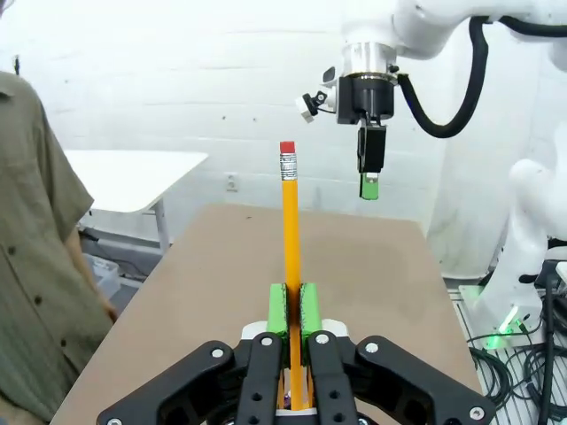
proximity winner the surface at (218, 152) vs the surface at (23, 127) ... the surface at (23, 127)
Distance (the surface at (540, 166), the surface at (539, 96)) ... 4 ft
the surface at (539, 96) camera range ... 4 ft
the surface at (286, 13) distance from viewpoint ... 4 ft
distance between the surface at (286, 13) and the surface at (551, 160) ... 6 ft
